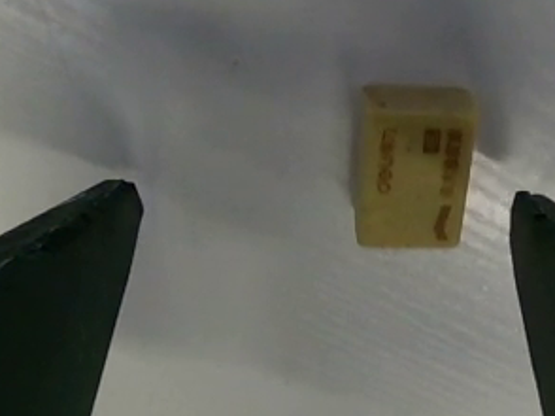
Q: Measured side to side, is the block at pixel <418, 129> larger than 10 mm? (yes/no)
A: Yes
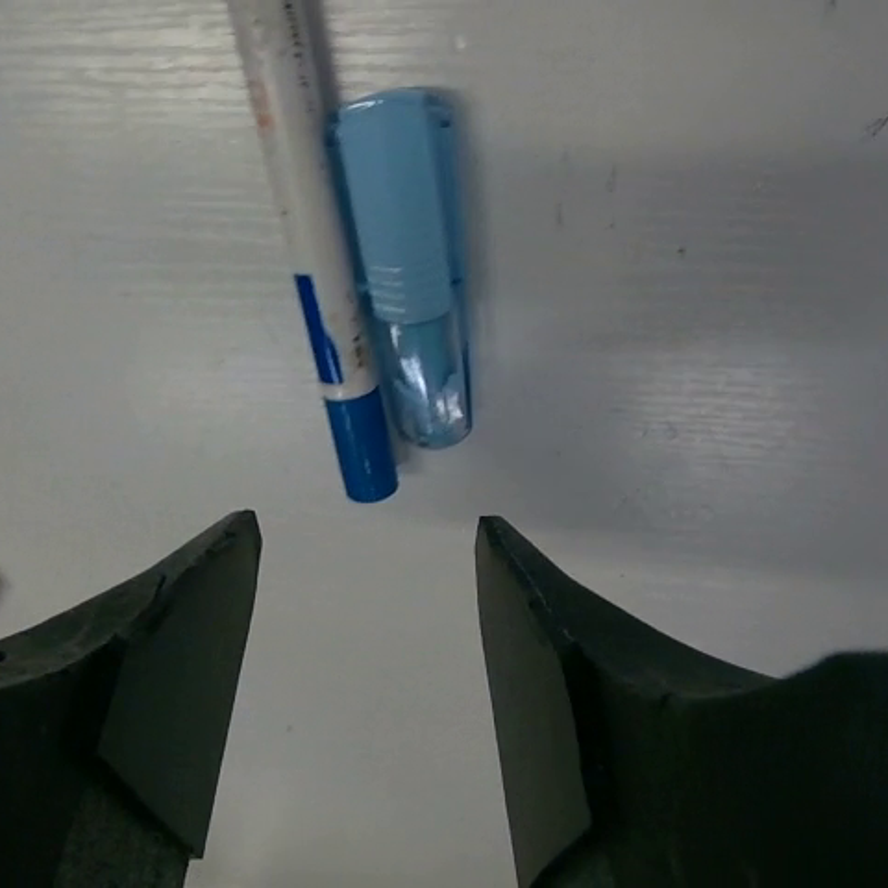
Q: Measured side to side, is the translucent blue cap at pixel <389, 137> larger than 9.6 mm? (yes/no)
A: Yes
